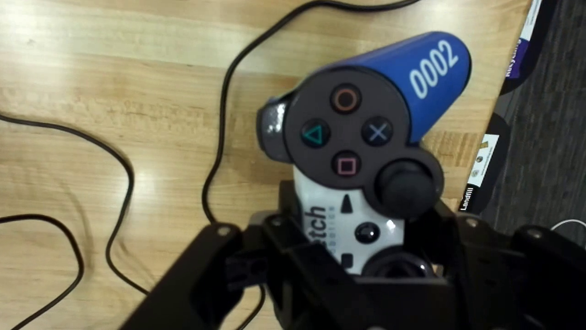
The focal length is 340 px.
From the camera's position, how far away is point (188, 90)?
0.218 meters

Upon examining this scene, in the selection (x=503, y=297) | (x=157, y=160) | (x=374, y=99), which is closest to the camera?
(x=503, y=297)

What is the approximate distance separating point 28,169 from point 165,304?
0.215 meters

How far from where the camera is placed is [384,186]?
0.416ft

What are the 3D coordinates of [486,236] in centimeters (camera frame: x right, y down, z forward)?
(6.6, 2.4, 11.5)

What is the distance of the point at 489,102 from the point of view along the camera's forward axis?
0.232m

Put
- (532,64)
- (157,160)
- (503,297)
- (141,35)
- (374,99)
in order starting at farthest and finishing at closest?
1. (532,64)
2. (157,160)
3. (141,35)
4. (374,99)
5. (503,297)

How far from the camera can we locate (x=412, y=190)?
0.126 meters

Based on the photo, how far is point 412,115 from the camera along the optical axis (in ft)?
0.412

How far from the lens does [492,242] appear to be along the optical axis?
110mm

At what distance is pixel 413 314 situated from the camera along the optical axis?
0.274ft

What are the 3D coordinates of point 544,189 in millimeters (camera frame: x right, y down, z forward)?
(818, 75, 1099)

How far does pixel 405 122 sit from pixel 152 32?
16.2 centimetres

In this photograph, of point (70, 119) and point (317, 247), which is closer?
point (317, 247)

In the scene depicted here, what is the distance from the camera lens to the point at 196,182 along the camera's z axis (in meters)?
0.243

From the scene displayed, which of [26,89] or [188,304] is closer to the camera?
[188,304]

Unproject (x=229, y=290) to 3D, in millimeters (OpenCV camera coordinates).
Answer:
(-22, 42, 114)

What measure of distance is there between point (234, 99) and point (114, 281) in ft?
0.600

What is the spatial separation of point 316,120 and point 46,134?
199mm

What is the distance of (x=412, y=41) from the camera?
0.143 metres

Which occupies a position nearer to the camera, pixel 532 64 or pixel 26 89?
pixel 26 89

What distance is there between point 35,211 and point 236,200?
14.6 centimetres

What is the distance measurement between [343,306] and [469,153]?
0.212 m
